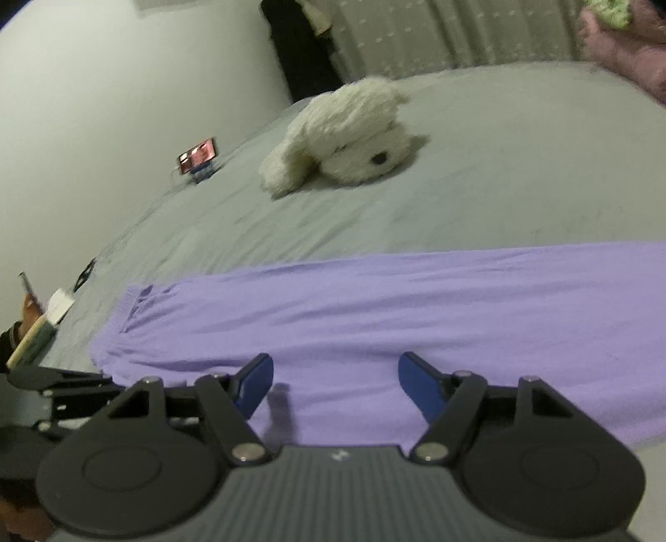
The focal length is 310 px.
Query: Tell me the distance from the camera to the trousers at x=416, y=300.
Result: approximately 7.1 in
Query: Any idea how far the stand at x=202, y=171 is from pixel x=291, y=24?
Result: approximately 65.3 in
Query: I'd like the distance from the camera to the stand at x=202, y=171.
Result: approximately 38.2 in
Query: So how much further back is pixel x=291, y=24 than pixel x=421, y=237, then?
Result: approximately 55.3 in
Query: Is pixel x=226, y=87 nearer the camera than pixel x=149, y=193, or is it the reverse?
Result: pixel x=149, y=193
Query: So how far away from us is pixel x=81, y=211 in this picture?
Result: approximately 42.7 in
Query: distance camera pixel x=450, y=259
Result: approximately 7.6 in
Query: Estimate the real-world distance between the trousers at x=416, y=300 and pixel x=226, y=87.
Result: approximately 84.3 in
